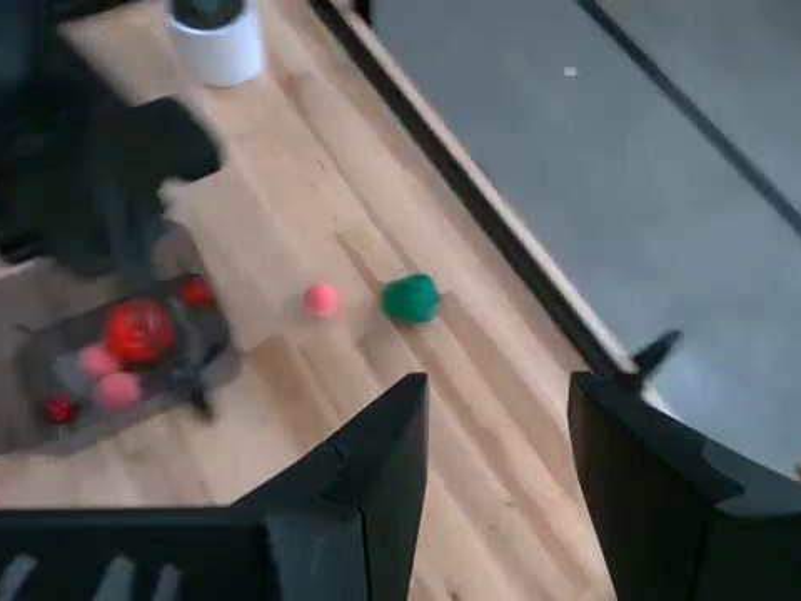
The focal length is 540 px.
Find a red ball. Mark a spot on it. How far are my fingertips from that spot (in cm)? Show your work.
Where the fingertips would meet: at (508, 395), depth ≈ 10.9 cm
Red ball: at (137, 336), depth ≈ 46.2 cm
Ahead = object depth − fingertip depth = 46.2 − 10.9 = 35.3 cm
Right of the fingertips ≈ -28.3 cm
Down from the fingertips ≈ 1.0 cm
Straight-line distance = √(ahead² + right² + down²) = √(35.3² + (-28.3)² + 1.0²) = 45.3 cm
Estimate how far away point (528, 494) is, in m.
0.49
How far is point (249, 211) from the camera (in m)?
0.57
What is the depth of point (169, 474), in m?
0.46
